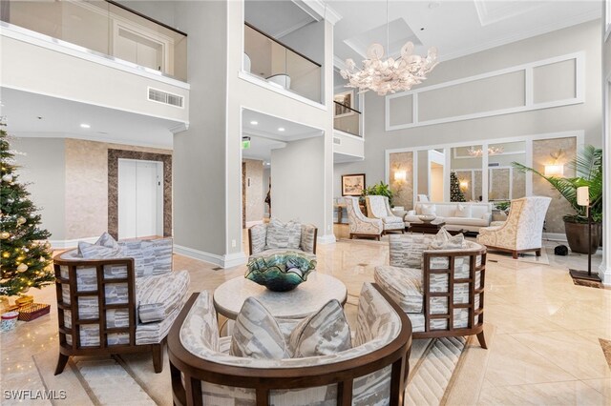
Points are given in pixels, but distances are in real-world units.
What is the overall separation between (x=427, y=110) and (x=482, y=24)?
2.40 meters

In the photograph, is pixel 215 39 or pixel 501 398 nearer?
pixel 501 398

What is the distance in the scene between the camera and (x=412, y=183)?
9.03 metres

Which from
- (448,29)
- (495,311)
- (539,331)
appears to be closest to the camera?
(539,331)

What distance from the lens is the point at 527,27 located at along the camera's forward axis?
6984 mm

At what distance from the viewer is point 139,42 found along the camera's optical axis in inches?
177

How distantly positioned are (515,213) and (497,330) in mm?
3366

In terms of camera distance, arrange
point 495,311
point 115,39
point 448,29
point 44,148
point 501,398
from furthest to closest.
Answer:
point 448,29
point 44,148
point 115,39
point 495,311
point 501,398

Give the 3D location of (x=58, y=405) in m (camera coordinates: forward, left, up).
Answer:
(1.58, 1.36, -1.12)

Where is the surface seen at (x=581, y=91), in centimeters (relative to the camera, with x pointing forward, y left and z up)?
(647, -624, 253)

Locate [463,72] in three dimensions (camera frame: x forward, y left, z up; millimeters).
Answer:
(8133, -4484, 3698)

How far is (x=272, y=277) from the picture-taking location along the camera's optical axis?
202cm

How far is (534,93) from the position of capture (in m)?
7.09

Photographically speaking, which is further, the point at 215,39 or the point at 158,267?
the point at 215,39

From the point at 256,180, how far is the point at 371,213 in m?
4.55

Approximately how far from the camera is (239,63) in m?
4.68

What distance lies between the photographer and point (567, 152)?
6.70m

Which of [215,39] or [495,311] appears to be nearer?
[495,311]

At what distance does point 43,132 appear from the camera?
5.84 metres

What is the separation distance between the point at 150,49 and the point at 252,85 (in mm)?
1712

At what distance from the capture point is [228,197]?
450 cm

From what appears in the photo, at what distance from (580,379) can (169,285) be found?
9.32 feet

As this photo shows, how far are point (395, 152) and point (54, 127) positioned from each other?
8598mm
